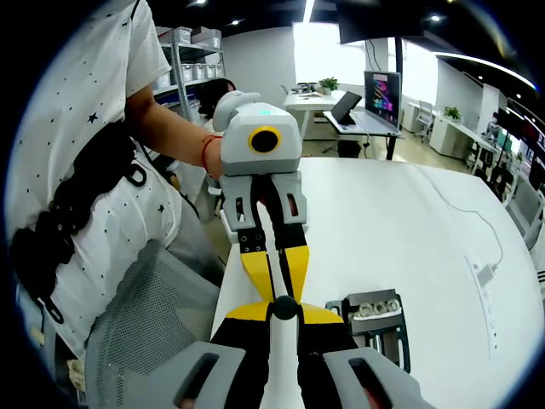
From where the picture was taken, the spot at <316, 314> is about 9 centimetres away.
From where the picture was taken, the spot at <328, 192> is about 46 centimetres away.
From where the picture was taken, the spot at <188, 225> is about 30 centimetres away.
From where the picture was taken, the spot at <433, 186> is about 45 centimetres away.
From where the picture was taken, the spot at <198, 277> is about 27 centimetres away.
